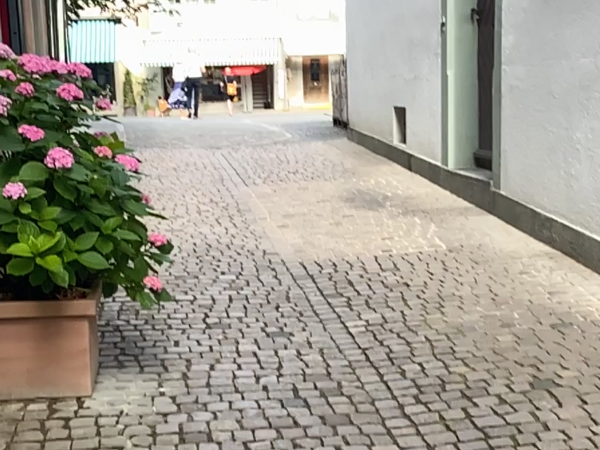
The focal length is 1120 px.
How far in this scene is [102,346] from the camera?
195 inches

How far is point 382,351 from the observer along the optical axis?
15.9 ft

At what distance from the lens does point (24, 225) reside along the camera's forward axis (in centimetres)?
400

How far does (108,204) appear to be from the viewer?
4.26 m

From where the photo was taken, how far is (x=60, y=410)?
165 inches

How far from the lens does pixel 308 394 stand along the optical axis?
433 cm

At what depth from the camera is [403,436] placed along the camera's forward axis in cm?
388

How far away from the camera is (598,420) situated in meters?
3.94
